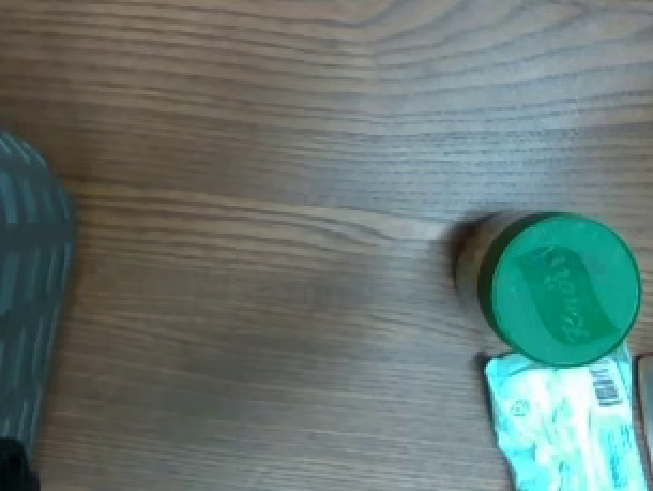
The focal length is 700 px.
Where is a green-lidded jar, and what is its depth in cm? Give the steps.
Pixel: (551, 284)
Endpoints: (549, 213), (549, 363)
Size in the image = 363 − 213 = 150 px
True size ≈ 6.3 cm
Depth = focal length × true size ÷ size in the image = 700 × 6.3 ÷ 150 = 29.4 cm
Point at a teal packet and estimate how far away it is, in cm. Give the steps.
Pixel: (559, 406)
Endpoints: (511, 473), (638, 454)
Size in the image = √((638 − 511)² + (473 − 454)²) = 128 px
True size ≈ 6.5 cm
Depth = focal length × true size ÷ size in the image = 700 × 6.5 ÷ 128 = 35.5 cm
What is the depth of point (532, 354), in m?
0.293
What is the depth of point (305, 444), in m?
0.377
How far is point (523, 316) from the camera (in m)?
0.292
